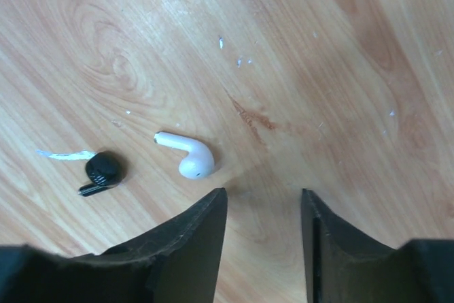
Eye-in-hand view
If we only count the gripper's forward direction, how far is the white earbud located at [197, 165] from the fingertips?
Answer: 8 mm
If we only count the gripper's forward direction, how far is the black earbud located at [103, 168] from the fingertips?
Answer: 7 mm
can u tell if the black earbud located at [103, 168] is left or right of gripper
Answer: left
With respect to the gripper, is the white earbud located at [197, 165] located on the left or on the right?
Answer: left
